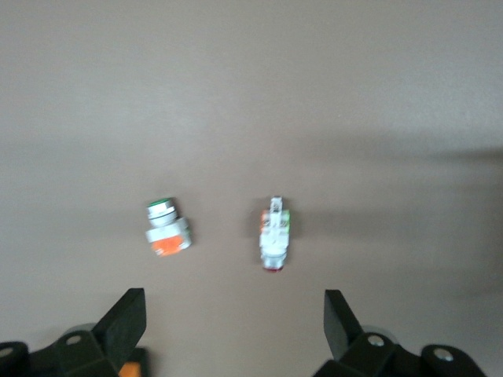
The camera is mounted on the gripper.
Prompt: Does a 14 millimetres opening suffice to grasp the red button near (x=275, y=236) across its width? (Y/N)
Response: N

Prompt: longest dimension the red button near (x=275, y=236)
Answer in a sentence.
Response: I'd guess 83 millimetres.

